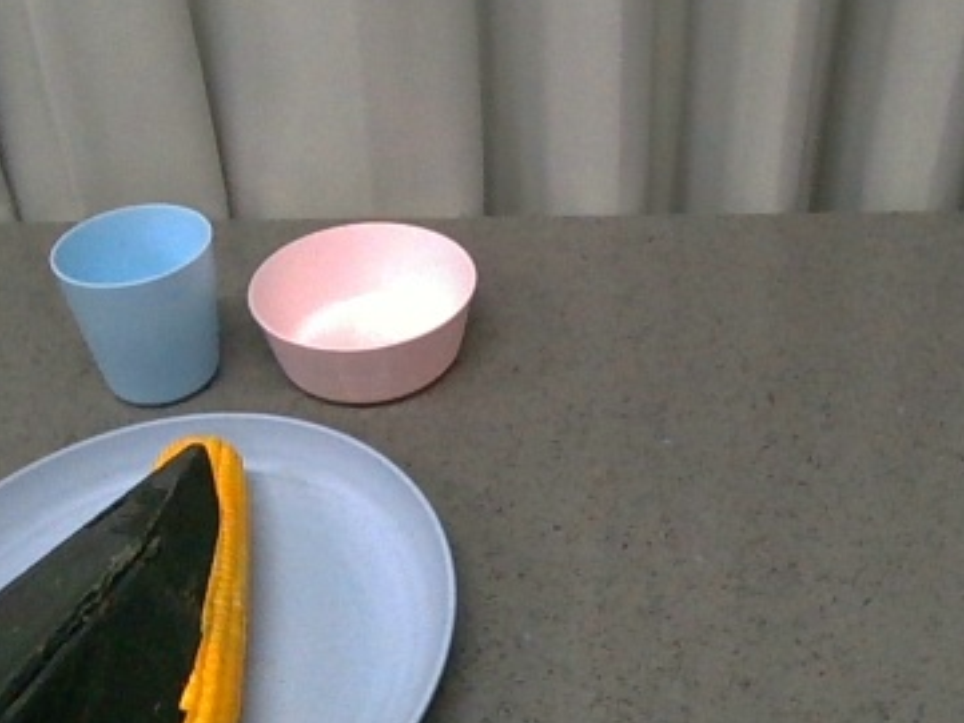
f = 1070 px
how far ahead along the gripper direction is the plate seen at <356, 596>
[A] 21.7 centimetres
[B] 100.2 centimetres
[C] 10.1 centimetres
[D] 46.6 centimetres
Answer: [A] 21.7 centimetres
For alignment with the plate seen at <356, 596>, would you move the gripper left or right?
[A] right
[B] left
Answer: [B] left
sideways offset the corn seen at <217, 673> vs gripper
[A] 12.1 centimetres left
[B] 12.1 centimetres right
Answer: [A] 12.1 centimetres left
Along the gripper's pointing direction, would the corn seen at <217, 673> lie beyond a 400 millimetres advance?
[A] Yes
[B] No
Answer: [B] No
